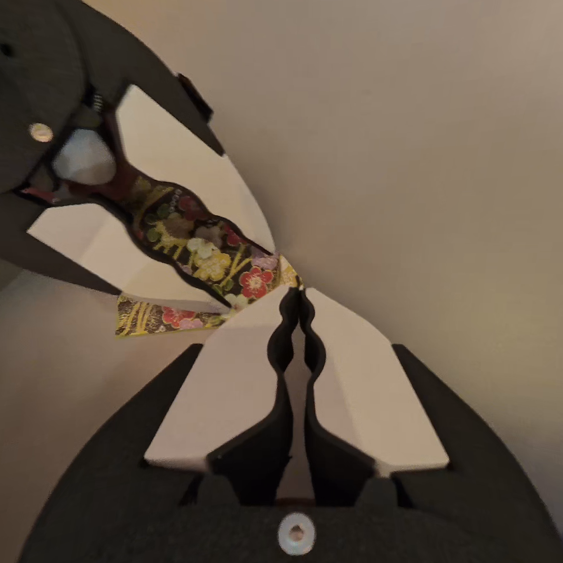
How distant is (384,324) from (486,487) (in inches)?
4.32

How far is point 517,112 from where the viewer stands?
0.167 m

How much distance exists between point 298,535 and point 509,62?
0.235 m

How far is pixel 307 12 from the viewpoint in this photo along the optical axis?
0.224 metres

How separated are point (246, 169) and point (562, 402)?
0.688 ft

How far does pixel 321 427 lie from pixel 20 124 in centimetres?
14.4

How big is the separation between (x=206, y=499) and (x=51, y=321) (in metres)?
0.227

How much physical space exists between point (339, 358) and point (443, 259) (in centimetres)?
10.6

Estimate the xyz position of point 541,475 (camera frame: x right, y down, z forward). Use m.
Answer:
(0.116, 0.087, 0.123)

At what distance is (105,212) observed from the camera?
0.466 ft

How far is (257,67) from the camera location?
226mm

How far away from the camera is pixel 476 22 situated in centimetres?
18.6

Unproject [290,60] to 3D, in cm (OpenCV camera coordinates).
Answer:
(0.7, -13.8, 21.9)

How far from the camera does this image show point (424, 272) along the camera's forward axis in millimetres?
161

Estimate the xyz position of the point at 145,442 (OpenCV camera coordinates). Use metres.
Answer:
(-0.028, 0.034, 0.064)

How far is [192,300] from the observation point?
6.53 inches

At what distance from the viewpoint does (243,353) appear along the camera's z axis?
0.291 feet

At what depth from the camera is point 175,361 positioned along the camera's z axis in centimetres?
8.6
